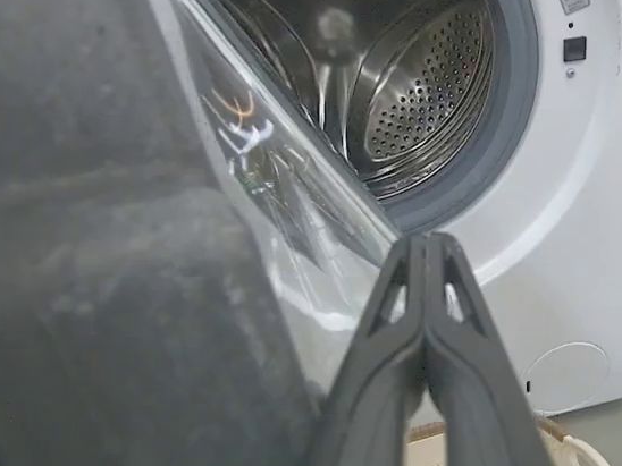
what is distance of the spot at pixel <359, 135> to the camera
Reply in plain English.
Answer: It's roughly 88.5 centimeters from the lens.
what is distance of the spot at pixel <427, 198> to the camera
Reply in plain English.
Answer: It's roughly 54.6 centimeters from the lens.
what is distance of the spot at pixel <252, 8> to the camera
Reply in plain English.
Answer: It's roughly 80.5 centimeters from the lens.
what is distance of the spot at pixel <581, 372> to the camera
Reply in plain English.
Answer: It's roughly 62.4 centimeters from the lens.
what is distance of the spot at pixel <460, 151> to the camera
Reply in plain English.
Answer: It's roughly 54.7 centimeters from the lens.
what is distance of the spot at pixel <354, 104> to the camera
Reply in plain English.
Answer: It's roughly 86.3 centimeters from the lens.
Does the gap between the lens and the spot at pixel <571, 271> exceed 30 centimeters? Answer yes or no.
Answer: Yes
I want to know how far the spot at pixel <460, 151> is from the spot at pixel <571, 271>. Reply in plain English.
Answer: Around 17.9 centimeters.
